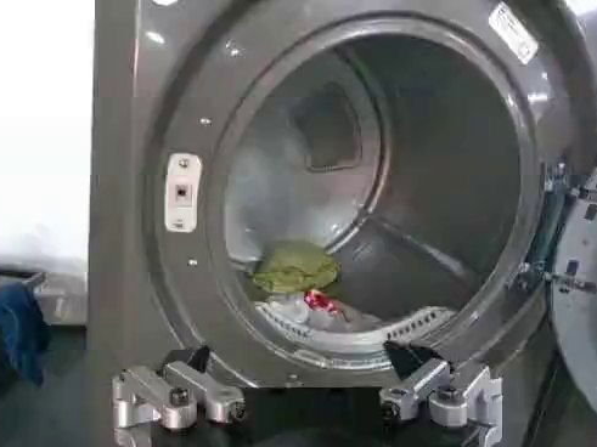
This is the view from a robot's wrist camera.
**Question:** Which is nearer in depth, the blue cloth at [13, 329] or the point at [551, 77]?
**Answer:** point at [551, 77]

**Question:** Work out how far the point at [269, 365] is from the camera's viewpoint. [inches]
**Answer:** 2.6

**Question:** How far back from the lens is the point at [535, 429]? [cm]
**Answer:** 8.3

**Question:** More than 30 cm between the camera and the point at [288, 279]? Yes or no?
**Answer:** No

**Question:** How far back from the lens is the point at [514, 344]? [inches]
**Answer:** 3.0

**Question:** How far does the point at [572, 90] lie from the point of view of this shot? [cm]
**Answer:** 6.8

